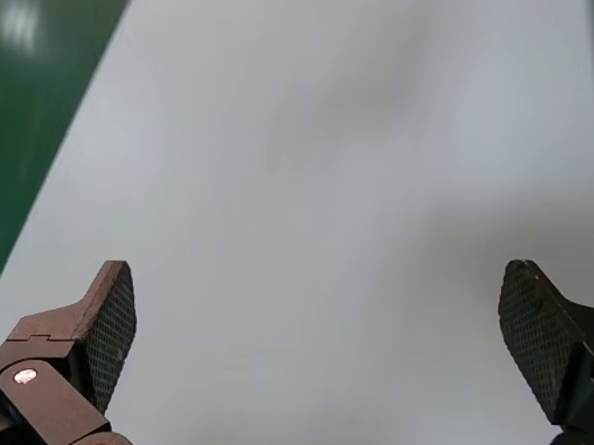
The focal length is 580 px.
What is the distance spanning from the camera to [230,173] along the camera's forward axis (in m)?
0.545

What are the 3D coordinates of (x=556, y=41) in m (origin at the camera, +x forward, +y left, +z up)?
(0.647, -0.281, 0.196)

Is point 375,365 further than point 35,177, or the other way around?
point 35,177

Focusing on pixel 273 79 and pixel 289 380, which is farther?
pixel 273 79

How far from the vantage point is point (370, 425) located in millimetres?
420

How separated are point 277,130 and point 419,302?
0.733 ft

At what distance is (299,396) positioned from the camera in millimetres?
431

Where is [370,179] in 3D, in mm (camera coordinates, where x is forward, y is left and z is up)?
(541, -67, 39)

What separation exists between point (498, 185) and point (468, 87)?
0.422 feet

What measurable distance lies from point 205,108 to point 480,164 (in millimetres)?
274

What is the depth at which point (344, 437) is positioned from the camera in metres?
0.415

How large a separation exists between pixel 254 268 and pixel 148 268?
92 mm

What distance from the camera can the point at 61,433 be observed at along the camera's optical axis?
0.289 feet

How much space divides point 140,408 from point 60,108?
0.391 meters

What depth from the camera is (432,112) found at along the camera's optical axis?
59.5cm

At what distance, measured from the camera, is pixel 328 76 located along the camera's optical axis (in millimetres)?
617

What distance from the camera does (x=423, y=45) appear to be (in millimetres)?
641

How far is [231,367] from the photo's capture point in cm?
44.4

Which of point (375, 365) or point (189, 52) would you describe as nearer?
point (375, 365)

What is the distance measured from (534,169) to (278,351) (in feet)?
0.978

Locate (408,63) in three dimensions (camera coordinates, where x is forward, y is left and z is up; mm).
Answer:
(628, -118, 169)
